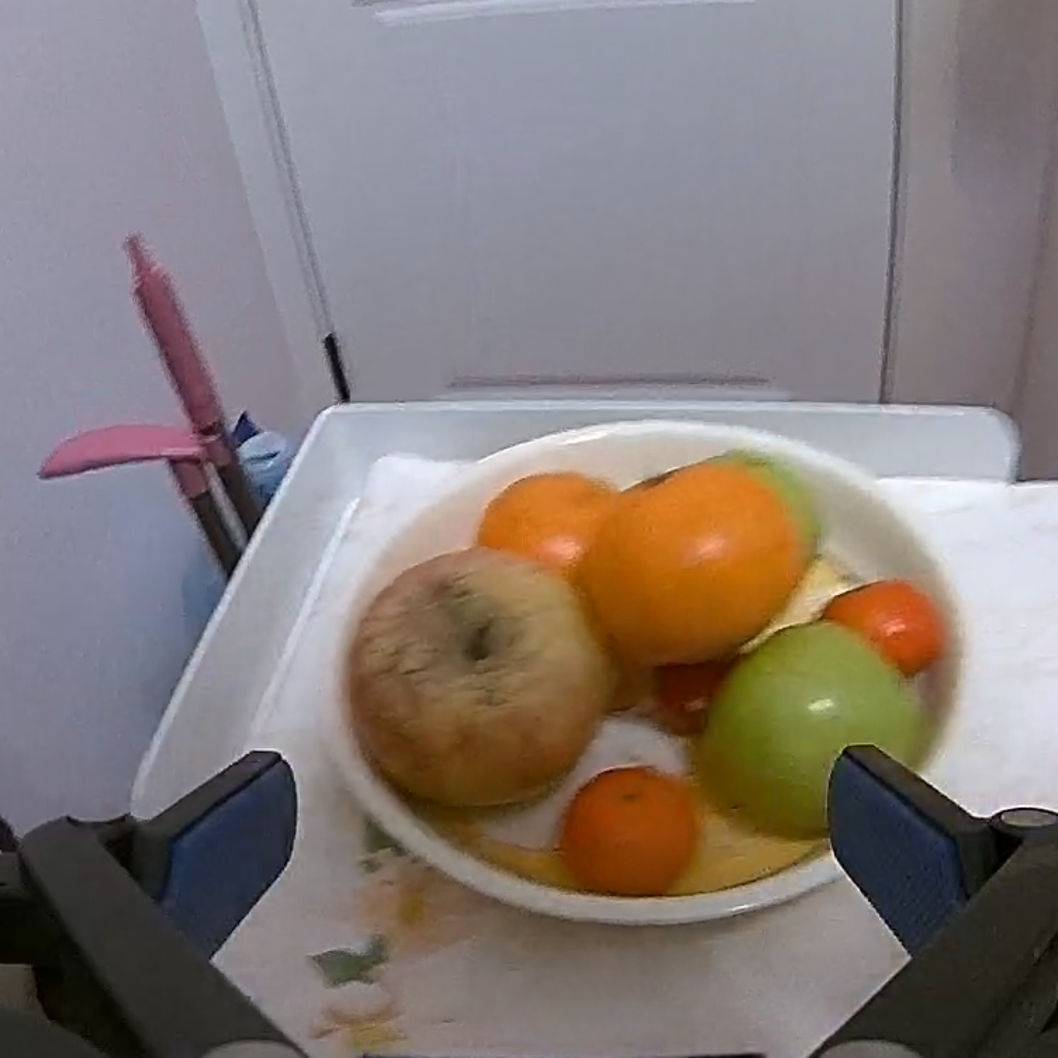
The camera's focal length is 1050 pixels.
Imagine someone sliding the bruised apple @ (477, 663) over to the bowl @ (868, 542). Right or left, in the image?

Right.

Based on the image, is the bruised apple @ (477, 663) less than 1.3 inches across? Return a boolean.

False

